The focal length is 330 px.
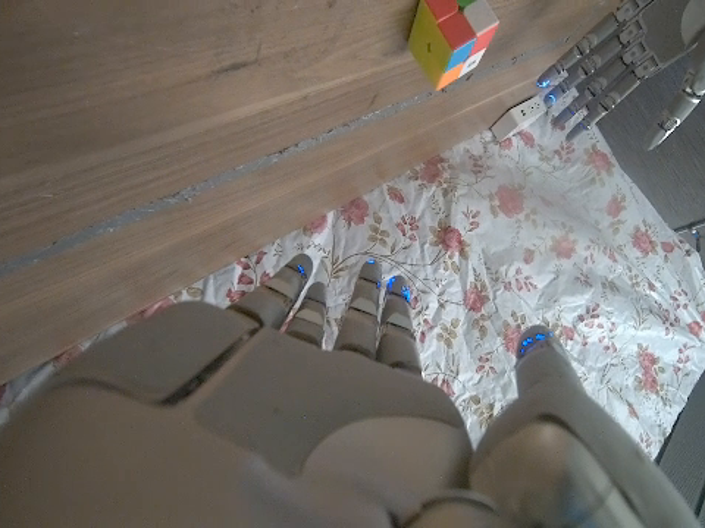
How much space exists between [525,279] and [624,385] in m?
0.361

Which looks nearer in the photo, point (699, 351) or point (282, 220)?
point (282, 220)

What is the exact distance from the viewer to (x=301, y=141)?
0.351 m

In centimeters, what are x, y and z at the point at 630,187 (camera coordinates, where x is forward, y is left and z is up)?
(89.6, -82.5, 21.1)

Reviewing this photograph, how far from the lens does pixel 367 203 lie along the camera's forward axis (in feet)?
2.199

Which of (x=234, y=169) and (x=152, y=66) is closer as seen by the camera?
(x=152, y=66)

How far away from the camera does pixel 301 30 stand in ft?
0.745

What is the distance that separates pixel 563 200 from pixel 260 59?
0.883 meters

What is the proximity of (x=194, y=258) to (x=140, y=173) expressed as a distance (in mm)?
207

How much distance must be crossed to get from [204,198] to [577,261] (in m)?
0.822

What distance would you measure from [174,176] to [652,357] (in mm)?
1099

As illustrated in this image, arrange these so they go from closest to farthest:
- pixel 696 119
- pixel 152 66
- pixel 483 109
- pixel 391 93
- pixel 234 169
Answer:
pixel 152 66 → pixel 234 169 → pixel 391 93 → pixel 483 109 → pixel 696 119

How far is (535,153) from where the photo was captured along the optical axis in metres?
0.862

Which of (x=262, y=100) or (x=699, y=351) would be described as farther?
(x=699, y=351)

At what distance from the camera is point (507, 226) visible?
2.389 ft

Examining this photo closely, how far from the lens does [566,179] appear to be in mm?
866

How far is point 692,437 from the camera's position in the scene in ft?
5.205

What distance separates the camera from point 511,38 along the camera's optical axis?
441mm

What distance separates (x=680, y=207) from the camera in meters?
1.664

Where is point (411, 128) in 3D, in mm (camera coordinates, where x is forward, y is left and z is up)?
(508, -95, 195)

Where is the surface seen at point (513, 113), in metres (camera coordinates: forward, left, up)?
(0.807, -0.413, 0.354)

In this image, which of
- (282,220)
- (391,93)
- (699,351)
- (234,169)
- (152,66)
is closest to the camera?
(152,66)

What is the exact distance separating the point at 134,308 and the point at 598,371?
3.009ft
